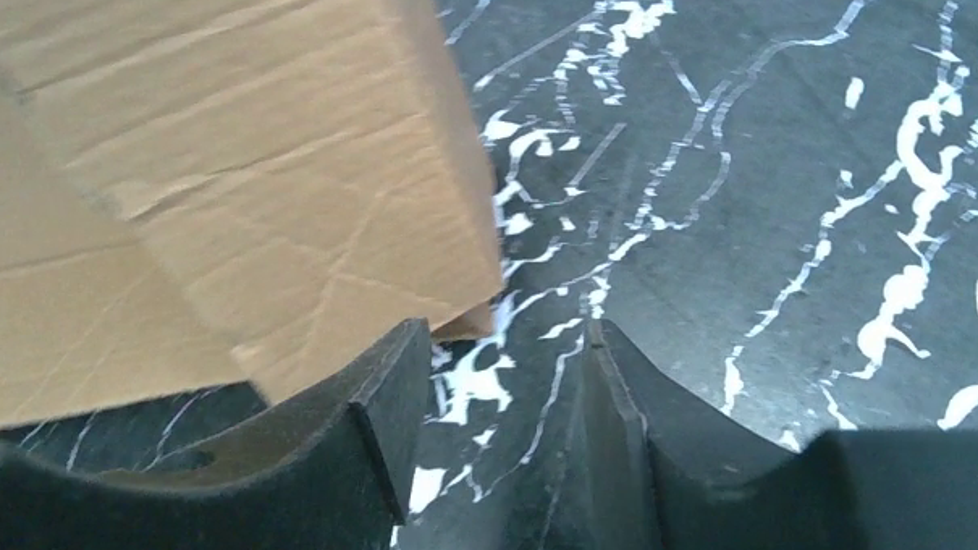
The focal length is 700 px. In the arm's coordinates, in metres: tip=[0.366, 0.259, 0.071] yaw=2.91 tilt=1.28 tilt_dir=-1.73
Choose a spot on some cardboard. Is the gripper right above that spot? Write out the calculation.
Cardboard: pixel (149, 34)
Where the gripper would land: (549, 385)
Gap right in the picture ≈ -0.040 m
Gap up in the picture ≈ 0.032 m
Picture right, in the arm's axes = (cos(yaw), sin(yaw)) = (cos(2.91), sin(2.91)) = (-0.973, 0.230)
Picture up, in the arm's axes = (-sin(yaw), cos(yaw)) = (-0.230, -0.973)
Move = gap right × picture right + gap up × picture up = -0.040 × (-0.973, 0.230) + 0.032 × (-0.230, -0.973) = (0.032, -0.040) m
Goal = tip + move = (0.366, 0.259) + (0.032, -0.040) = (0.398, 0.219) m
Distance to move = √(0.032² + (-0.040)²) = 0.051 m
Lined up (within 0.02 m)? 0.051 ≥ 0.02, so no
